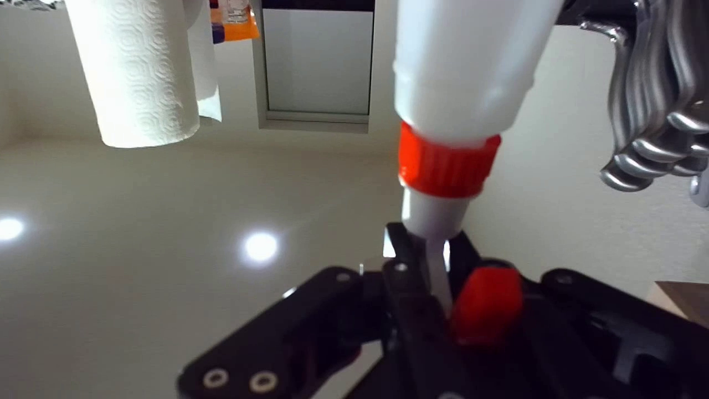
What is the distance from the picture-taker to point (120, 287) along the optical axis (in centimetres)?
291.7

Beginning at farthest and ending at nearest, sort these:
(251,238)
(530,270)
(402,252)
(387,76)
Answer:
(387,76) > (251,238) > (530,270) > (402,252)

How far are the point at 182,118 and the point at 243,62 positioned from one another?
13.211ft

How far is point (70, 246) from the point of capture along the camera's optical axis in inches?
125.60

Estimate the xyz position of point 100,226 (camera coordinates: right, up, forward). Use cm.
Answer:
(-212.1, -21.0, 340.6)

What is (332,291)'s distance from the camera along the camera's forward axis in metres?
0.112

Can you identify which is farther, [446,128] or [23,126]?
[23,126]

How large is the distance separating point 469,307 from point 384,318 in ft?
0.088

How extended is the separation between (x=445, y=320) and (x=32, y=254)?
3.897 metres

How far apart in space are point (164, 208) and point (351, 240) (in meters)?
1.714

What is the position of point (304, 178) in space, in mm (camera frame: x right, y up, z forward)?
(-518, 235, 4225)

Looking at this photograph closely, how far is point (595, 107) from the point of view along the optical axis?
1.404 m

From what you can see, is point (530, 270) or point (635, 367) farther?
point (530, 270)

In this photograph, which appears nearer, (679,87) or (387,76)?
(679,87)

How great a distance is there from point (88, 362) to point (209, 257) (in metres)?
1.038

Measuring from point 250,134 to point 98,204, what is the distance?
5.637 ft

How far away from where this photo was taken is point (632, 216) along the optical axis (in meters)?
1.191

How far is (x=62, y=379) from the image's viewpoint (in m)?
2.348

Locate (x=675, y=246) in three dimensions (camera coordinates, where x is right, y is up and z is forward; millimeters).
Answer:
(804, -114, 1019)

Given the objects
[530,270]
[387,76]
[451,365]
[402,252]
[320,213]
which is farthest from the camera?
[387,76]

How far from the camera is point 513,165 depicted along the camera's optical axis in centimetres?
219.6

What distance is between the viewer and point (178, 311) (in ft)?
9.165

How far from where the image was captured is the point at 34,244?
10.394 feet
